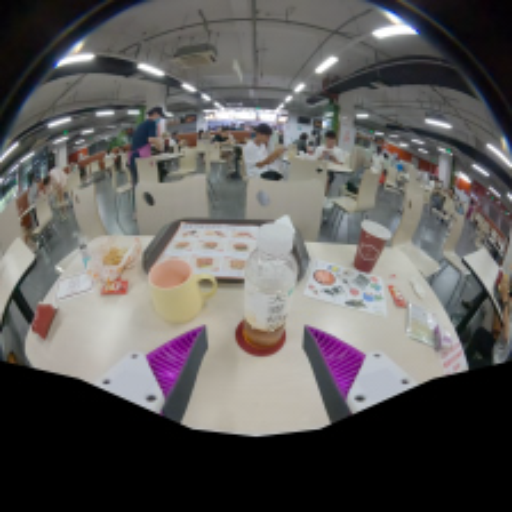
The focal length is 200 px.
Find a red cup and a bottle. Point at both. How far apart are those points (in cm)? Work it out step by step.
Red cup: pixel (373, 236), depth ≈ 43.3 cm
Bottle: pixel (270, 270), depth ≈ 22.6 cm
Offset across the image ≈ 28.1 cm
Depth offset = 43.3 − 22.6 = 20.7 cm
Straight-line distance = √(offset across the image² + depth offset²) = √(28.1² + 20.7²) = 34.9 cm
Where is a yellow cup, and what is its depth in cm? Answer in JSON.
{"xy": [177, 296], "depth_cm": 30.9}
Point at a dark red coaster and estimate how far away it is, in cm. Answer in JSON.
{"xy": [252, 348], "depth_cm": 31.3}
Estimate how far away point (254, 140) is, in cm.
226.0
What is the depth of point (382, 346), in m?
0.306
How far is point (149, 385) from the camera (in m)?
0.067
